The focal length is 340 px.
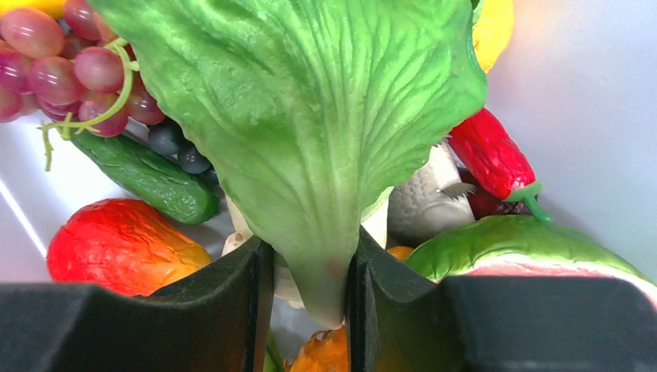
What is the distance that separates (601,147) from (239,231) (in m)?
0.179

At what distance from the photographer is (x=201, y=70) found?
0.081m

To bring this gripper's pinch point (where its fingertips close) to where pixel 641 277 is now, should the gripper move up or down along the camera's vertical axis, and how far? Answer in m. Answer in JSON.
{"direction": "down", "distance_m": 0.025}

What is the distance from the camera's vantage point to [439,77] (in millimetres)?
90

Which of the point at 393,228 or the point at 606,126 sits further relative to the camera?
the point at 393,228

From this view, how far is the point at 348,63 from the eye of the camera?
0.264ft

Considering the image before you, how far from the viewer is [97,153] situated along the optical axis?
0.180 meters

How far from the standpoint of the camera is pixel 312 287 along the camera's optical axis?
0.369 ft

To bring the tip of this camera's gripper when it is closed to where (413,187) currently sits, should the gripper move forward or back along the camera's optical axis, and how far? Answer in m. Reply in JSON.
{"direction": "forward", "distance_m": 0.049}

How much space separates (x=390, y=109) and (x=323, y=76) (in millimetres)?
21

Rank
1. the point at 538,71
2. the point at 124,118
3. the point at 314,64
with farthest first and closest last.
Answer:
the point at 538,71
the point at 124,118
the point at 314,64

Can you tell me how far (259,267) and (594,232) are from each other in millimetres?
195

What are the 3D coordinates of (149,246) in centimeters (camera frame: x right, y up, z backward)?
(-8.6, -2.7, -16.1)

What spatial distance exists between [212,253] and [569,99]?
0.706 feet

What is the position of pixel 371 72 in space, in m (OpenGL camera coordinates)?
(0.011, 0.029, -0.083)

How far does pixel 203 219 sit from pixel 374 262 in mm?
123

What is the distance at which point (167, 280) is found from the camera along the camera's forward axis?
0.522 feet

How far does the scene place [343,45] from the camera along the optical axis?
0.258ft

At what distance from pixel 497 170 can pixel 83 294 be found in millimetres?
193

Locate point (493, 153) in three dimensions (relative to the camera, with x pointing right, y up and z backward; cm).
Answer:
(9.2, 2.0, -18.7)

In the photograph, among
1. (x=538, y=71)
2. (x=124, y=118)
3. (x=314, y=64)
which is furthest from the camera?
(x=538, y=71)

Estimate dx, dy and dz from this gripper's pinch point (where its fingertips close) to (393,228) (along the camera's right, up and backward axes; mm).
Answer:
(48, -7, -57)

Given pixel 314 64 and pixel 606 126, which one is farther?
pixel 606 126

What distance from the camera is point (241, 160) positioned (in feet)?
0.301

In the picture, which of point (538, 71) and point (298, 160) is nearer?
point (298, 160)

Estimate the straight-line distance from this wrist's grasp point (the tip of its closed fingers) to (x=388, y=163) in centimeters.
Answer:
6.2

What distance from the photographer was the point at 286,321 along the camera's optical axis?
0.221 metres
